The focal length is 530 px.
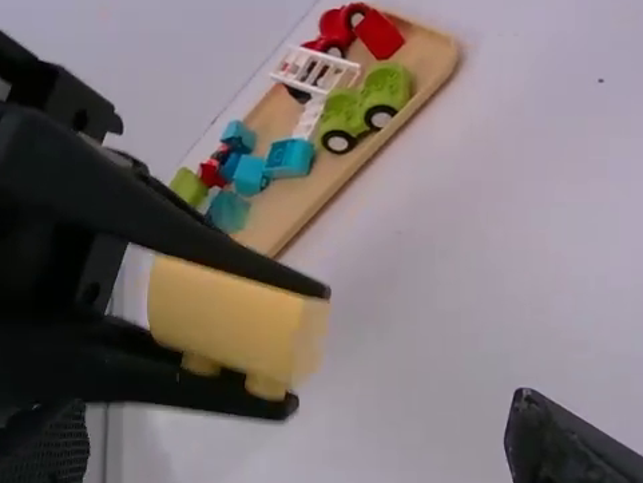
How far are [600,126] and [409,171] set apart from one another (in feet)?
0.447

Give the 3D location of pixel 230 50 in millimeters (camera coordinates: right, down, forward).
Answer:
(-133, -280, 753)

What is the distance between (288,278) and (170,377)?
0.112 feet

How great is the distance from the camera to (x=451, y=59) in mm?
430

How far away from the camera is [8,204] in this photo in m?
0.111

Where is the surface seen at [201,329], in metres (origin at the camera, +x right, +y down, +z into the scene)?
(-0.026, 0.019, 0.110)

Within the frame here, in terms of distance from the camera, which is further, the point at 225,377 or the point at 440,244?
the point at 440,244

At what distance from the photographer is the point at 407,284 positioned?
0.348 metres

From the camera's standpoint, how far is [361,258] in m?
0.393

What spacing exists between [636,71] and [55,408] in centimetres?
34.8

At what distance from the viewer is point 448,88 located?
0.428m

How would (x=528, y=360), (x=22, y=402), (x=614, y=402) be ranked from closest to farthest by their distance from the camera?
(x=22, y=402), (x=614, y=402), (x=528, y=360)

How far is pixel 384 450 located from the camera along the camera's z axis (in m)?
0.296

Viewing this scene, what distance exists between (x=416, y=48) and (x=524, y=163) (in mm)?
204

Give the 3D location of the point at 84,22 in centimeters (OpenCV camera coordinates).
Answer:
(-31.8, -29.5, 67.7)

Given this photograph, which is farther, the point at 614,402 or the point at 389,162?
the point at 389,162

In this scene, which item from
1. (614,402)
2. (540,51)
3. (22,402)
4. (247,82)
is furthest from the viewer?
(247,82)

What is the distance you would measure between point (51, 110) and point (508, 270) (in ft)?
0.810

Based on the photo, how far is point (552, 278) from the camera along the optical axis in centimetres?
28.1

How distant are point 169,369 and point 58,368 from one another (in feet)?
0.078

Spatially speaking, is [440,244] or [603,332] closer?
[603,332]

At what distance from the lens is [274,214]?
0.509m

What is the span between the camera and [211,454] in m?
0.393
